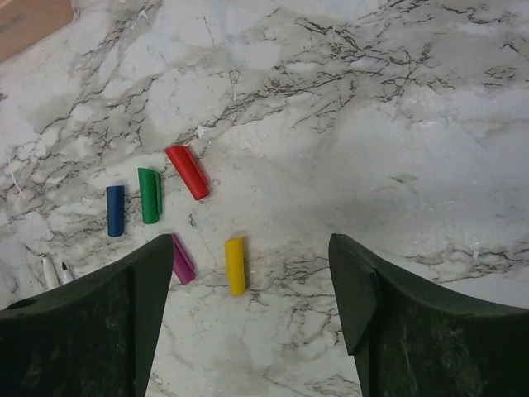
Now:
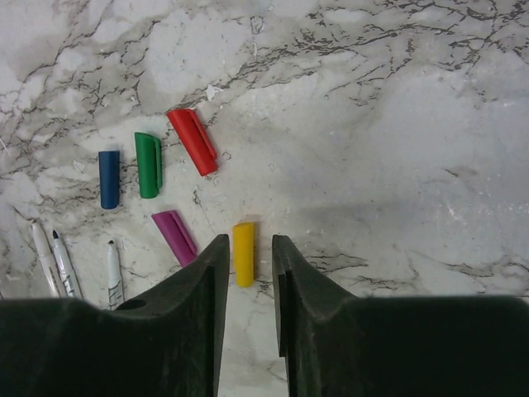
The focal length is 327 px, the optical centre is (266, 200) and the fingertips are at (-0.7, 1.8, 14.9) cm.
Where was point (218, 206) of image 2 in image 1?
[211, 226]
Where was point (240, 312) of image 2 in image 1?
[236, 321]
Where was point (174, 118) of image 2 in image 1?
[171, 154]
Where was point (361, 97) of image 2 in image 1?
[320, 126]
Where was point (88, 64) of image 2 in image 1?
[97, 115]
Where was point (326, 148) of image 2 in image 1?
[297, 168]
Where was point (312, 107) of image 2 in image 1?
[282, 137]
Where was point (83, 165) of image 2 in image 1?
[92, 200]
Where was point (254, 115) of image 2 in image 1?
[237, 146]
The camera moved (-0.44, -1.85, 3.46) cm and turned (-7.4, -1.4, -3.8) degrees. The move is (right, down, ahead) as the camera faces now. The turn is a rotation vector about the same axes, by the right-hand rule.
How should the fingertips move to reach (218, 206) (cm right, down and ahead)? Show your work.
In image 1: (211, 226)
Lens distortion: small
Corrected for the turn = (211, 226) rotated by (7.4, 1.4, 3.8) degrees = (219, 180)
Disparity in y = 180 − 206 = -26 px
Pixels from centre = 180 − 200 = -20 px
Depth = (focal length × move down − pixels from centre × move ahead) / disparity = (327 × (-1.85) − (-20) × 3.46) / (-26) = (-604.95 − (-69.2)) / (-26) = -535.75 / (-26) = 20.6 cm
Right of the camera = (x − centre x) × depth / focal length = (218 − 266) × 20.6 / 327 = -3.0 cm
Down from the camera = (y − centre y) × depth / focal length = (206 − 200) × 20.6 / 327 = 0.4 cm
Offset = (right, down, depth) − fingertips = (-3.0, 0.4, 20.6) − (-0.7, 1.8, 14.9) = (-2.3, -1.4, 5.7) cm
Between the fingers? no
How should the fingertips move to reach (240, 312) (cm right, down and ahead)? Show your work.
In image 1: (236, 321)
Lens distortion: small
Corrected for the turn = (236, 321) rotated by (7.4, 1.4, 3.8) degrees = (239, 273)
Disparity in y = 273 − 312 = -39 px
Pixels from centre = 273 − 200 = 73 px
Depth = (focal length × move down − pixels from centre × move ahead) / disparity = (327 × (-1.85) − 73 × 3.46) / (-39) = (-604.95 − 252.58) / (-39) = -857.53 / (-39) = 22.0 cm
Right of the camera = (x − centre x) × depth / focal length = (240 − 266) × 22.0 / 327 = -1.7 cm
Down from the camera = (y − centre y) × depth / focal length = (312 − 200) × 22.0 / 327 = 7.5 cm
Offset = (right, down, depth) − fingertips = (-1.7, 7.5, 22.0) − (-0.7, 1.8, 14.9) = (-1.0, 5.7, 7.1) cm
Between the fingers? no
